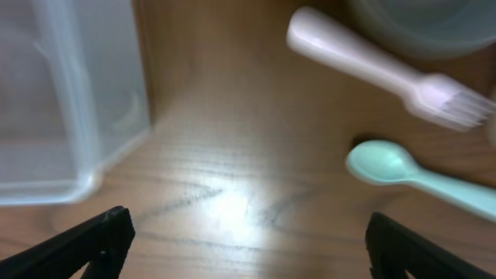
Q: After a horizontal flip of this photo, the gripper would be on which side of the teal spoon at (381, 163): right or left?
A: right
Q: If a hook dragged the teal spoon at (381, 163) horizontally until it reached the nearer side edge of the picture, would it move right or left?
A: right
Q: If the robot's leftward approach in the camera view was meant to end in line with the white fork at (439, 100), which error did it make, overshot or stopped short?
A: overshot
